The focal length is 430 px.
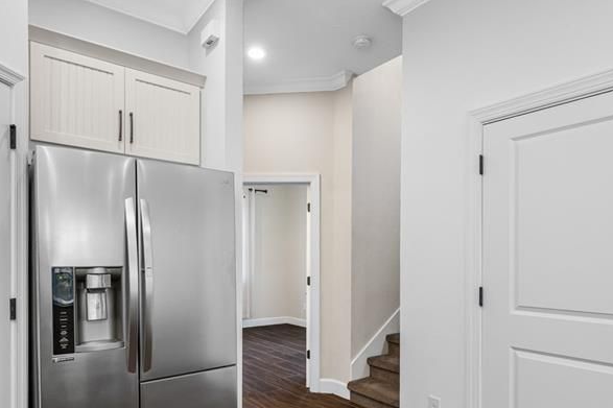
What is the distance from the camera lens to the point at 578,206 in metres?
1.99

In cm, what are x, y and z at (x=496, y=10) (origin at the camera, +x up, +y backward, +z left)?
(102, -247, -103)

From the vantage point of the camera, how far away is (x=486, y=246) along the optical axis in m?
2.35

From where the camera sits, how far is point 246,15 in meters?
3.28

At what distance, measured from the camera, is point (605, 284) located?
1.85 m

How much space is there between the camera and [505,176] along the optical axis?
229 centimetres

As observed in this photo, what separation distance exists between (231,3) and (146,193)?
1366 mm

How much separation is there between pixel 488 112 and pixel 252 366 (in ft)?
12.9

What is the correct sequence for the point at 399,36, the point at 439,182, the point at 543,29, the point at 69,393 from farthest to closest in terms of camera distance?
the point at 399,36 > the point at 439,182 > the point at 543,29 > the point at 69,393

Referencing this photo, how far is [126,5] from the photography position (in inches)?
121

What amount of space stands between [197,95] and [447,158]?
1599 millimetres

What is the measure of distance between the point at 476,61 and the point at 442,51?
0.28m

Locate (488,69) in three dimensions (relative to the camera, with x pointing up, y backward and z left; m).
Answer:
(0.72, -2.47, -1.00)

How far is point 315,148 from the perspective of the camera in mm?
4345

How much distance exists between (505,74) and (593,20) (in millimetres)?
434

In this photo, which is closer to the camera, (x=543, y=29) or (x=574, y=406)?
(x=574, y=406)

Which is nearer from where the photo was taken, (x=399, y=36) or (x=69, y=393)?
(x=69, y=393)

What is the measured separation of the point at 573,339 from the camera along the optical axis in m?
1.92

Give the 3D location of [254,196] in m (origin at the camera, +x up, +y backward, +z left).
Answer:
(0.08, -8.31, 0.96)

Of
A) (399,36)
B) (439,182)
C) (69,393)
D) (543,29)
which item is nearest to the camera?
(69,393)

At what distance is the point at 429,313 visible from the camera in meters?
2.61

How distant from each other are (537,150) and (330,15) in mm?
1779

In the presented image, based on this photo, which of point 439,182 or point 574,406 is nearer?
point 574,406
